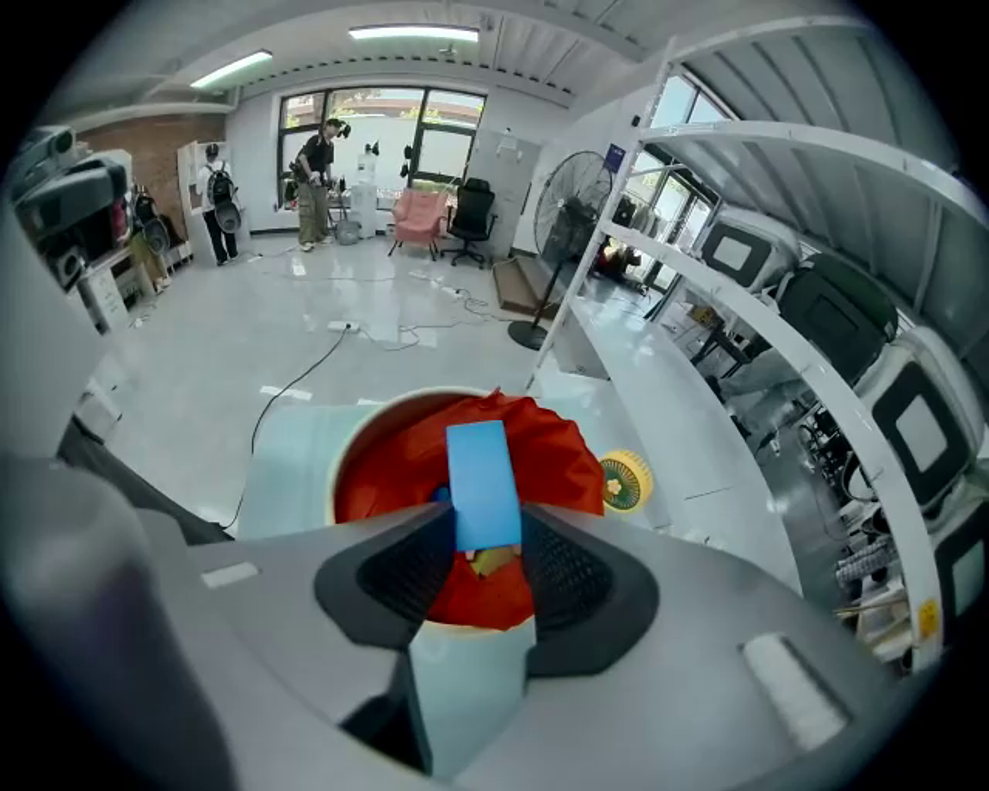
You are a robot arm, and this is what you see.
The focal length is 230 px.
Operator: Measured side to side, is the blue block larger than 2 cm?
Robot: yes
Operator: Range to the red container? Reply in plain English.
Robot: The distance from the camera to the red container is 17.2 cm.
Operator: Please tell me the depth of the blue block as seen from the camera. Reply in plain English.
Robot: The blue block has a depth from the camera of 11.2 cm.
